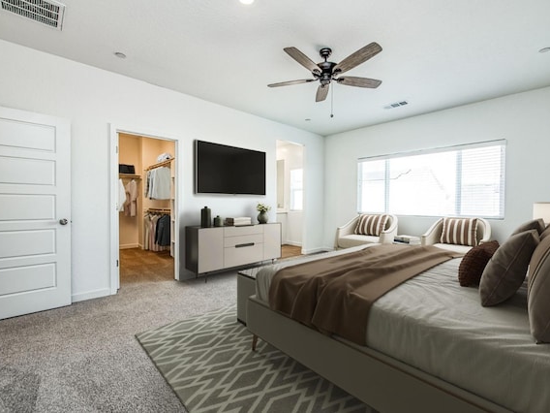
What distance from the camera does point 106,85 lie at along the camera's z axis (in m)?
3.33

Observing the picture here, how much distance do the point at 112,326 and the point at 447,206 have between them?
16.1 feet

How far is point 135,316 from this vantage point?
107 inches

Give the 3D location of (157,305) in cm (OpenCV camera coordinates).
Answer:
(-127, 108, 300)

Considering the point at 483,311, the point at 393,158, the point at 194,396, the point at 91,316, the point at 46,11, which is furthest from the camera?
the point at 393,158

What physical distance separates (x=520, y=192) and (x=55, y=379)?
5384mm

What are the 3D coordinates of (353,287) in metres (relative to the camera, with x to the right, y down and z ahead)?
(0.46, 0.47, 1.57)

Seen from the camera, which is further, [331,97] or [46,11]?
[331,97]

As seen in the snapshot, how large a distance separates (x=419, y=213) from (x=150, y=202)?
226 inches

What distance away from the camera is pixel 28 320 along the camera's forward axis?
2.64 metres

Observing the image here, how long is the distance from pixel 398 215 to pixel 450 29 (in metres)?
3.31

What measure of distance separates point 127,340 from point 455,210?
4.78m

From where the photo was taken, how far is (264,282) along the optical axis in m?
2.04

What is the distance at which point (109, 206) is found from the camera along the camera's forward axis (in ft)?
11.1

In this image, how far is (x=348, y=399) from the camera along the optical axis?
1.58 metres

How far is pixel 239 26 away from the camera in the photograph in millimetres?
2419

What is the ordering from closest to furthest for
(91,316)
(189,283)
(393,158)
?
1. (91,316)
2. (189,283)
3. (393,158)

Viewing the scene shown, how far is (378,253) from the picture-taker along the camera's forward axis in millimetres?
2471

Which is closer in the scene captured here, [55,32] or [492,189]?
[55,32]

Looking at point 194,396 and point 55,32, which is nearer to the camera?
point 194,396

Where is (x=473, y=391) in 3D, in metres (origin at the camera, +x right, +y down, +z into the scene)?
(0.75, 0.70, 1.02)

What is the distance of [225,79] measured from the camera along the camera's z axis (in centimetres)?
346

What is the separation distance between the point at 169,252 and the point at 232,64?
4179mm
